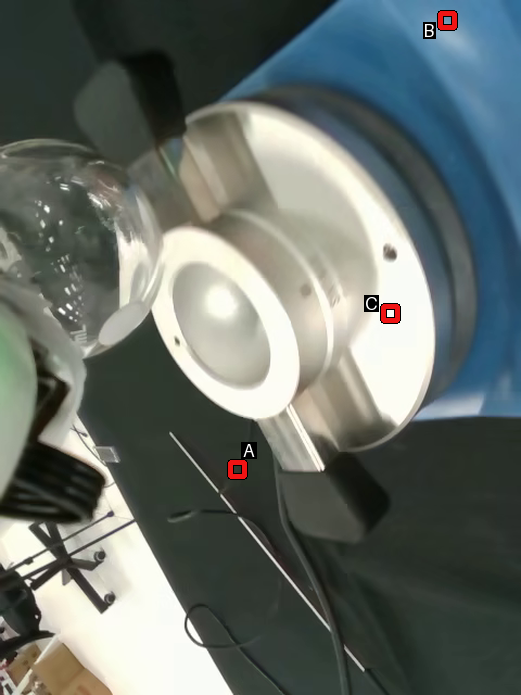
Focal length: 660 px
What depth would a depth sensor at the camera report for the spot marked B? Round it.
8 inches

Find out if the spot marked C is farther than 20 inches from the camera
no

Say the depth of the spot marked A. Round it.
21 inches

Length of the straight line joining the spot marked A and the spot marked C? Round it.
13 inches

